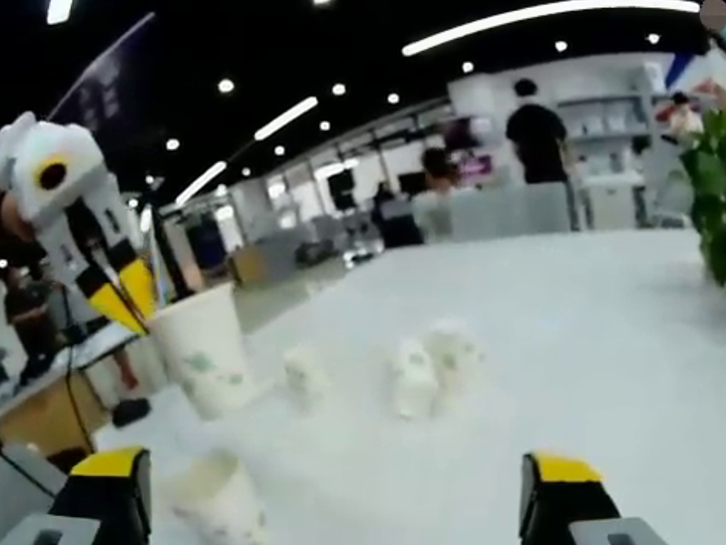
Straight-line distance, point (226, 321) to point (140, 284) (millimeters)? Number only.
69
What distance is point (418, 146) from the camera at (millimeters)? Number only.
5173
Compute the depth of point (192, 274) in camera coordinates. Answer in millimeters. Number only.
4888
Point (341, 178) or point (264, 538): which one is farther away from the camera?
point (341, 178)
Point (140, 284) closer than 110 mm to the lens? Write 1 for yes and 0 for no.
0
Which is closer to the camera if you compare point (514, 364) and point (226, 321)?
point (226, 321)
